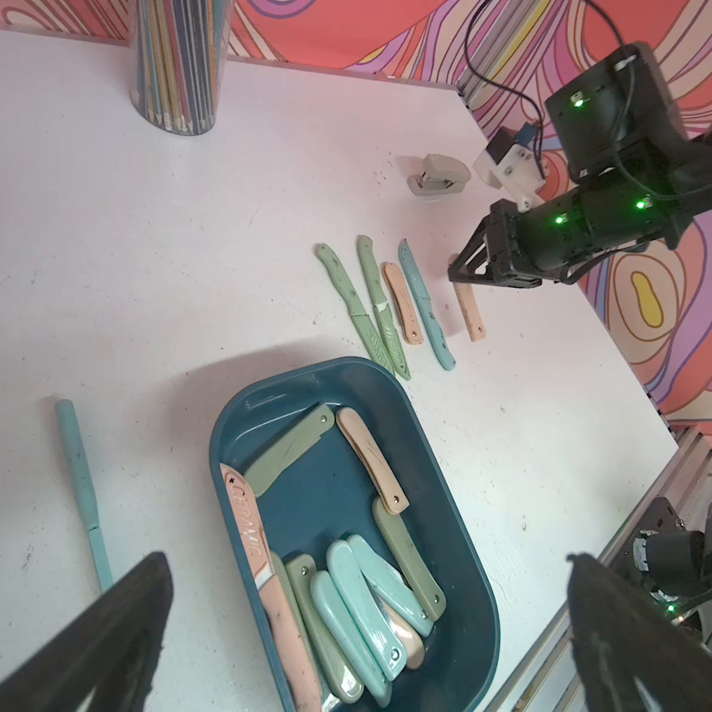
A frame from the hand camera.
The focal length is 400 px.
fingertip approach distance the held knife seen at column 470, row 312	397 millimeters
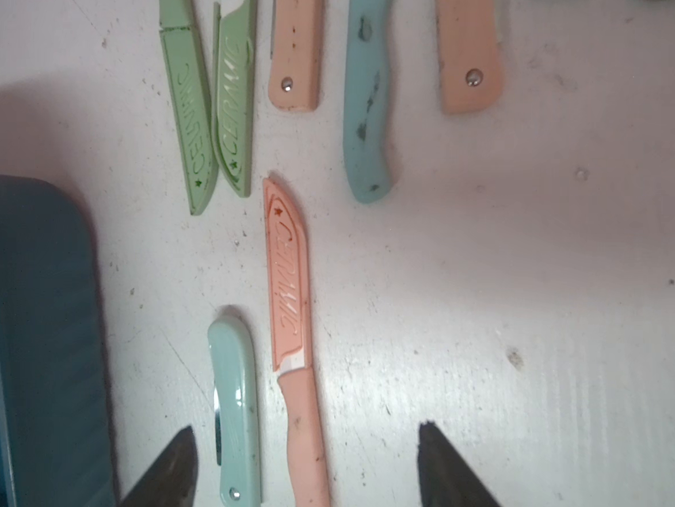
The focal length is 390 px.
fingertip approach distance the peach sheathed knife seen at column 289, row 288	92 millimeters
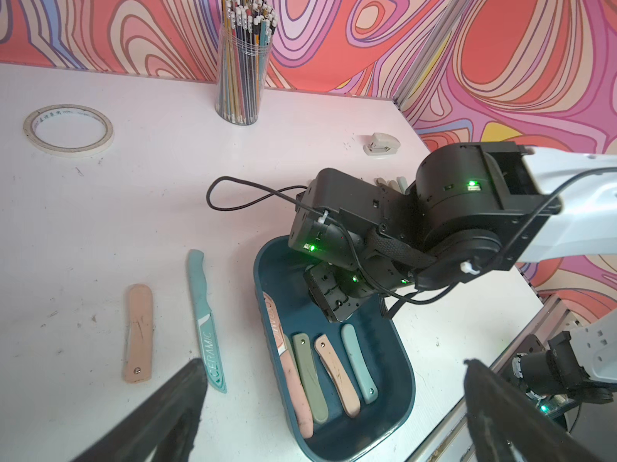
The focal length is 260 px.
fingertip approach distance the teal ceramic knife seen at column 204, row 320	169 millimeters
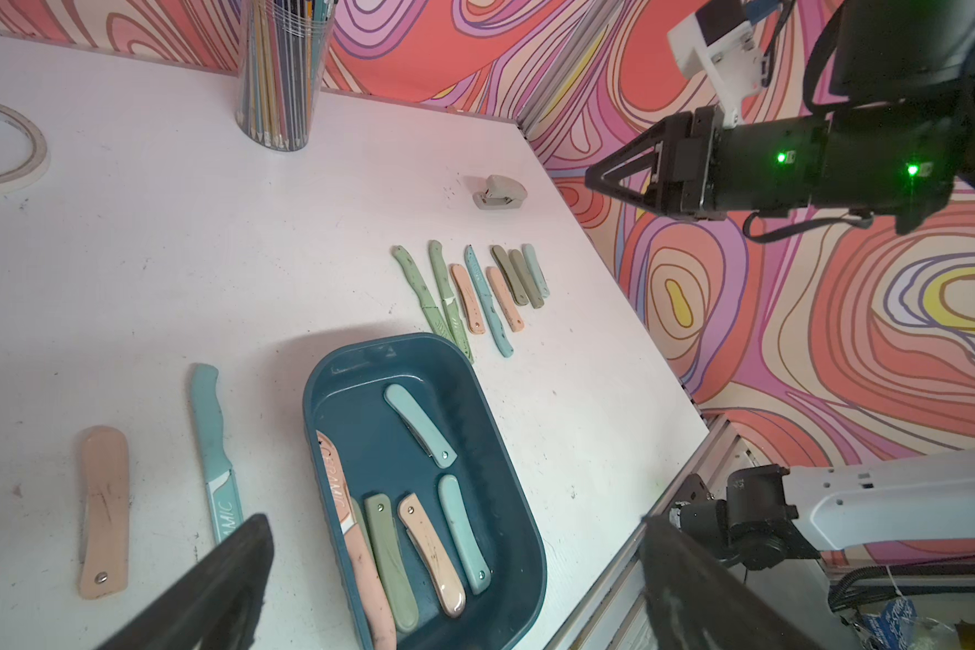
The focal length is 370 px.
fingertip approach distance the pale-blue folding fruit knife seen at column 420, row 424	221 millimeters
